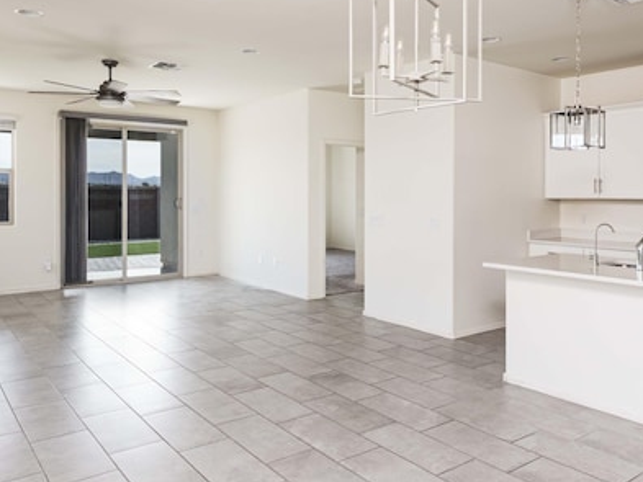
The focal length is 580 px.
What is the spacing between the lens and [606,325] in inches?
144

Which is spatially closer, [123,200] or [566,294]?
[566,294]

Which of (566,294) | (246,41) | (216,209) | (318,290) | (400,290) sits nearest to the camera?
(566,294)

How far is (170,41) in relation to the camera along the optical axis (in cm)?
511

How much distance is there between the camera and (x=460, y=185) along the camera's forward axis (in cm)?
541

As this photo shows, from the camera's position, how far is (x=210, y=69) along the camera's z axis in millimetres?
6237

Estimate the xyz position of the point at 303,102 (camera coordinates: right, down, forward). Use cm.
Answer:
(-23, -180, 737)

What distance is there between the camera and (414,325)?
584cm

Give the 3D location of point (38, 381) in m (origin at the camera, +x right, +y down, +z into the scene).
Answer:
(-2.08, 1.03, 4.35)

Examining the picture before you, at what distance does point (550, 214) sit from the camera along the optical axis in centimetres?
642

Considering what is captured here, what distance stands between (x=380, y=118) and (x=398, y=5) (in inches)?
83.7

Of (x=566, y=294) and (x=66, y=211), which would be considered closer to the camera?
(x=566, y=294)

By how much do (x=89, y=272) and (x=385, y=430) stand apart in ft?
21.3

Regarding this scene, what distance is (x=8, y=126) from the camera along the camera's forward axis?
7.76m

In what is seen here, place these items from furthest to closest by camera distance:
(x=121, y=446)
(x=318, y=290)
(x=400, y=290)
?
(x=318, y=290), (x=400, y=290), (x=121, y=446)

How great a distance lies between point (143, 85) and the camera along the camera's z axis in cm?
724

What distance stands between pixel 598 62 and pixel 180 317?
514cm

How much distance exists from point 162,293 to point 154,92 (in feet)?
10.2

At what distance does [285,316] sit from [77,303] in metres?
2.74

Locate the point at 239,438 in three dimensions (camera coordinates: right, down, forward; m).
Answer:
(-0.46, 1.12, 3.33)

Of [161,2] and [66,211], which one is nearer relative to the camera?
[161,2]

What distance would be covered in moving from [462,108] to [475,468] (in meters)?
3.42

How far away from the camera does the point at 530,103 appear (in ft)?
20.0
